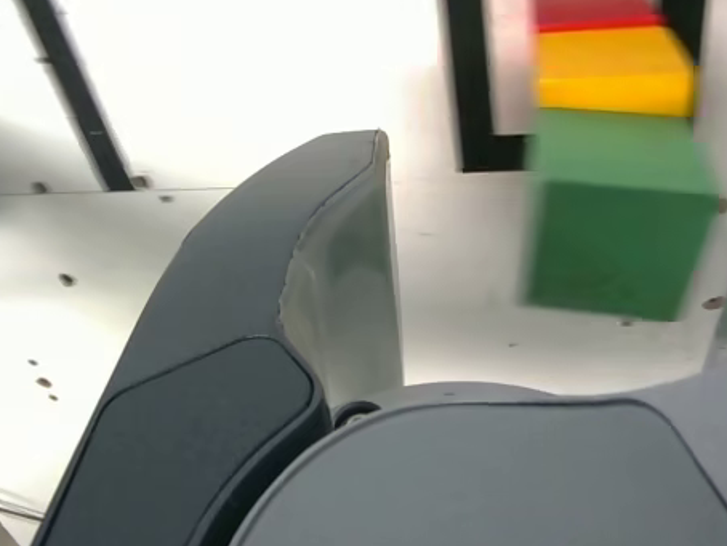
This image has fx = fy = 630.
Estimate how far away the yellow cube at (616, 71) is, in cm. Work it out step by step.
Real size ≈ 4.0 cm
Endpoints: (537, 71), (692, 71)
Size in pixels = 692 − 537 = 155 px
Distance from the camera = focal length × real size ÷ size in pixels = 630 × 4.0 ÷ 155 = 16.3 cm
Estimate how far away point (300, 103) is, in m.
0.279
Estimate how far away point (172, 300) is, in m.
0.083
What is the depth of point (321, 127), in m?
0.284
